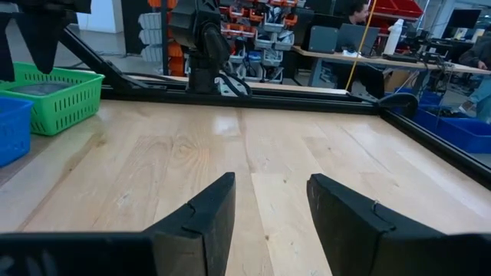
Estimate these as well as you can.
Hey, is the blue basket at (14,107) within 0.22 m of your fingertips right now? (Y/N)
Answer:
N.
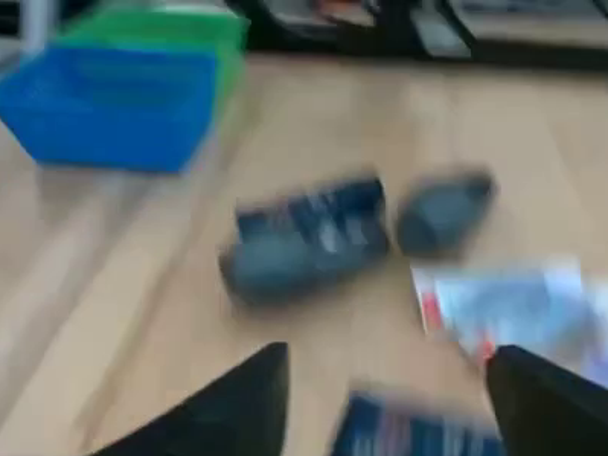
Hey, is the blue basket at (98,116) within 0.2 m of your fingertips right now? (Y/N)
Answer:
N.
